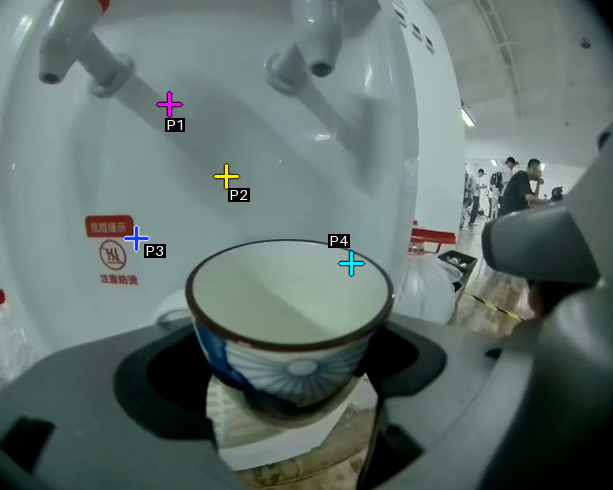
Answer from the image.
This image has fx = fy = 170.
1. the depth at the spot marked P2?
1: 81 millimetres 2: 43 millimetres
1
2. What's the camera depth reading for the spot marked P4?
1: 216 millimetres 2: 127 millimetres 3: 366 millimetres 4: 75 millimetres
4
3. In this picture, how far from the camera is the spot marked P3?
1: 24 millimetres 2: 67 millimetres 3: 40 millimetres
2
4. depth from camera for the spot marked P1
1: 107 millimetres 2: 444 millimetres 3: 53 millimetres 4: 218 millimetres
3
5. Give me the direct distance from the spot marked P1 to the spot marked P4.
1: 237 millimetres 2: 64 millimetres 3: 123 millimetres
3
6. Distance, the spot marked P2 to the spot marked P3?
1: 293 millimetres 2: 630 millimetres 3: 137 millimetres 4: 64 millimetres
4
